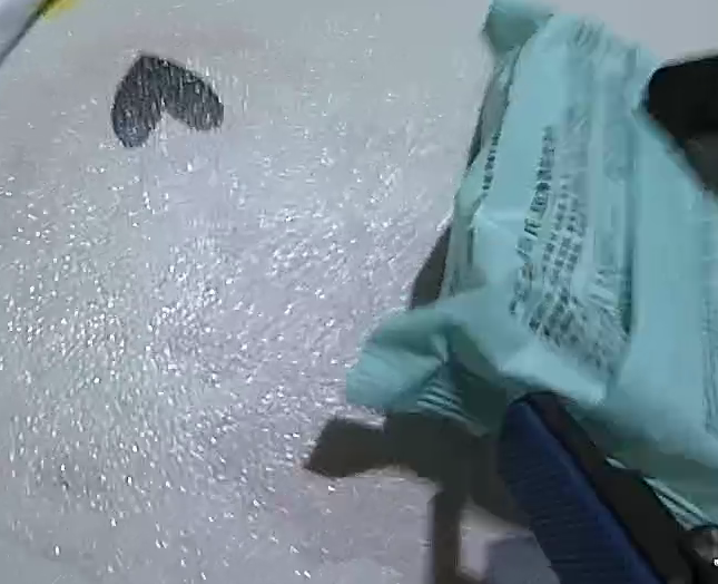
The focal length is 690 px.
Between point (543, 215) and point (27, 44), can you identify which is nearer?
point (543, 215)

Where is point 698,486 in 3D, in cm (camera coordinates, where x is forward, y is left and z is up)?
(12.3, -7.0, -4.0)

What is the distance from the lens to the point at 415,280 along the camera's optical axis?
0.537ft

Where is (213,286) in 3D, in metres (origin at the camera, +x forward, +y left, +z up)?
(0.151, 0.033, 0.001)

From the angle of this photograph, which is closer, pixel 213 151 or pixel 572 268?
pixel 572 268

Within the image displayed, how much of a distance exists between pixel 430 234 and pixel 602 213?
4.7cm

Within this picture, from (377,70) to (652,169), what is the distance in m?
0.079

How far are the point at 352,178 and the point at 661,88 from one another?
8.3 cm

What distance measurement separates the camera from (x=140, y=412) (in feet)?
0.456

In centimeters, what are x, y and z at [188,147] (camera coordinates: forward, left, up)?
(16.1, 4.1, 3.5)

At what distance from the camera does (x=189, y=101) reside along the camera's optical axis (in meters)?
0.165

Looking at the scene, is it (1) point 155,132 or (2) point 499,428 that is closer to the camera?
(2) point 499,428

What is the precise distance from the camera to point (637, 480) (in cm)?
9.0

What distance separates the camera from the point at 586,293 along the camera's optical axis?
0.123 m

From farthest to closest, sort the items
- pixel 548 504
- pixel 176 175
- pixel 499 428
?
pixel 176 175 > pixel 499 428 > pixel 548 504

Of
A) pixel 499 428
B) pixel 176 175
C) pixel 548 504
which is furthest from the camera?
pixel 176 175

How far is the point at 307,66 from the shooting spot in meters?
0.177

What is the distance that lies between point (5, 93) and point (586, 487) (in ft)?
0.522

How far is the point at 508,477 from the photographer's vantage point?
0.116 meters

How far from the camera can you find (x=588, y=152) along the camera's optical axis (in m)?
0.144

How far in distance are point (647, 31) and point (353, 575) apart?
195mm

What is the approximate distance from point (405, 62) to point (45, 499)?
145mm

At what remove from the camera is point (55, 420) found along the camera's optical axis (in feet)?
0.439
